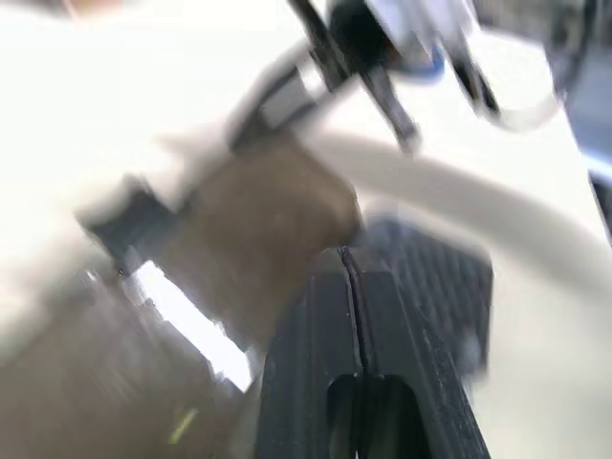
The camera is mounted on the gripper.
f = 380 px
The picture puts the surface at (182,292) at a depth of 16.9 cm.
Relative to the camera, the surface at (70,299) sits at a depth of 16.1 cm.
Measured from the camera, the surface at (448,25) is 13.6 cm away.
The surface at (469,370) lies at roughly 17.6 cm from the camera.
